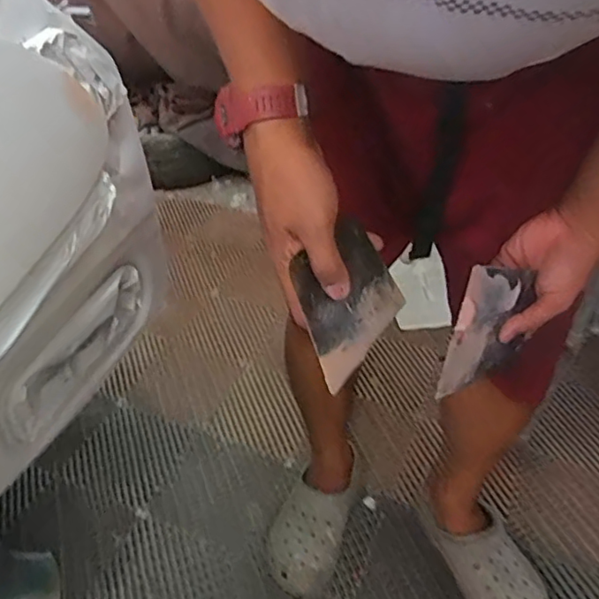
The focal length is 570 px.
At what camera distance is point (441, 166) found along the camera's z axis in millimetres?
545

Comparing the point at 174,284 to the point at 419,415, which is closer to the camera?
the point at 419,415

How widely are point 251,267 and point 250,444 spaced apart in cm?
58.1

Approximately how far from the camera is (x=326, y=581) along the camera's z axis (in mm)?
930

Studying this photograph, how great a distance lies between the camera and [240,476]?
1098mm

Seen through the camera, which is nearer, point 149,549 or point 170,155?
point 149,549

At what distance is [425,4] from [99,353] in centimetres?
47.8

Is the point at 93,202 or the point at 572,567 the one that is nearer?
the point at 93,202

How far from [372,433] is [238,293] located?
54.9 cm

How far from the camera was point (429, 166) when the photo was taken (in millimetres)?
544

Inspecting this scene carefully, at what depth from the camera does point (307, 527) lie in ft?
3.081

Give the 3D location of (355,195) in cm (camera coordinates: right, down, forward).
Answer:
(5.4, -10.0, 55.3)

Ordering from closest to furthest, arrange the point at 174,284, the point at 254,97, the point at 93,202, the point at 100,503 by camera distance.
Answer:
1. the point at 254,97
2. the point at 93,202
3. the point at 100,503
4. the point at 174,284

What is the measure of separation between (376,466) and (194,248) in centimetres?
86.5

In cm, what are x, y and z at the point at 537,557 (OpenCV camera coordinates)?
(39.0, 42.3, 93.7)

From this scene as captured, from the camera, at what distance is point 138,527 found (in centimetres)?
102.0

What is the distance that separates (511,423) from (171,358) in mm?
774

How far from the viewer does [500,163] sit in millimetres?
537

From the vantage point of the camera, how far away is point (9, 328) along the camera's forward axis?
44.0 centimetres

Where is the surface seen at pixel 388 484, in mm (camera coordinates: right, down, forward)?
(166, 347, 1072)

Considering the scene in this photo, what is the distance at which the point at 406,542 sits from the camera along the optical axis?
3.272ft

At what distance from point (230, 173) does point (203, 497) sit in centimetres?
120.7

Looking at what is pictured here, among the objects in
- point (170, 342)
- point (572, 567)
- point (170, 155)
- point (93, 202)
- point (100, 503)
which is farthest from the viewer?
point (170, 155)
